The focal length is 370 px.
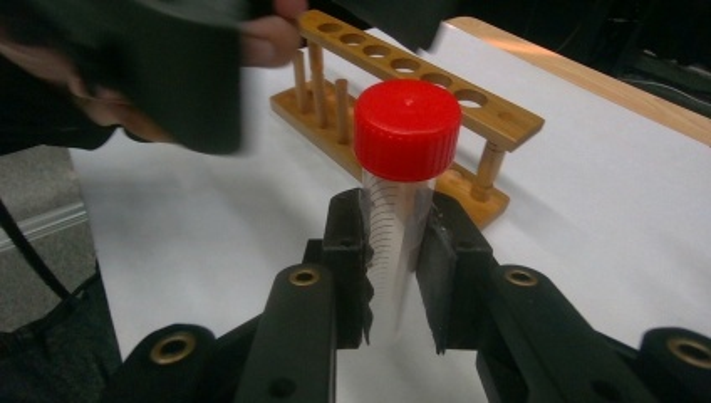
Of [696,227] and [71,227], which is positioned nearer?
[696,227]

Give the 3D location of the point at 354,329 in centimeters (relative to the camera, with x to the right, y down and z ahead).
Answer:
(0.0, 2.8, 7.9)

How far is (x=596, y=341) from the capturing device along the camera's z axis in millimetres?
53

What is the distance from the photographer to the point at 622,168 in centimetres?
32.3

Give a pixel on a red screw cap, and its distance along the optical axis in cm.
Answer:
[406,128], 5.4 cm

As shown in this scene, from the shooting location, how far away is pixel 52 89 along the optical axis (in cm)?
16.5

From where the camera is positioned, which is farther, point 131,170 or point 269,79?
point 269,79

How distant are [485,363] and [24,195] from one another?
4.984ft

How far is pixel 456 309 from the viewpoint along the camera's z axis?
0.249 feet

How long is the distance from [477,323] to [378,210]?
0.032 m

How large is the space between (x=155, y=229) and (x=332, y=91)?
0.673 feet

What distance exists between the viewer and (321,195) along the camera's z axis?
0.299 metres

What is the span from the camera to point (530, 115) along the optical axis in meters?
0.230

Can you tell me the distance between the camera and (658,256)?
259 mm

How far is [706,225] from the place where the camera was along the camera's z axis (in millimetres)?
278

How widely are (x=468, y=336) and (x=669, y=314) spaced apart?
0.234 meters

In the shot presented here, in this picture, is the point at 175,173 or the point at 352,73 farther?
the point at 352,73

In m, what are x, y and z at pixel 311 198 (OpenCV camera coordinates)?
(-0.035, -0.002, 0.296)
